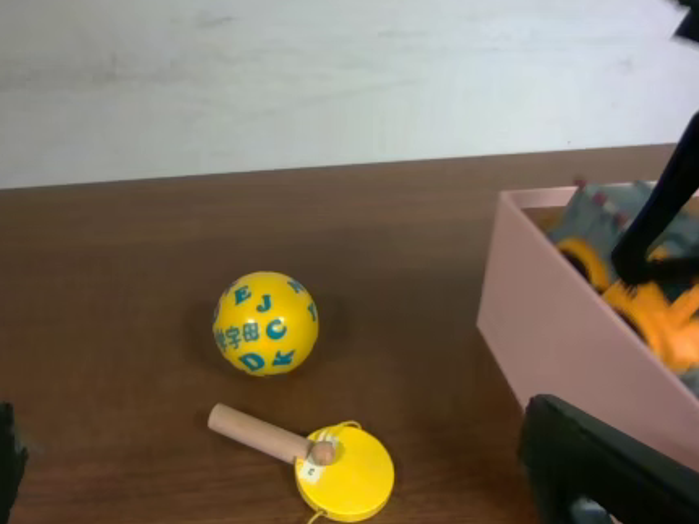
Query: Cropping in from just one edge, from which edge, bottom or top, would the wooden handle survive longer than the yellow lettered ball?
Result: top
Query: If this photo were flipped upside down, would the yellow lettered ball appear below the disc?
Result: yes
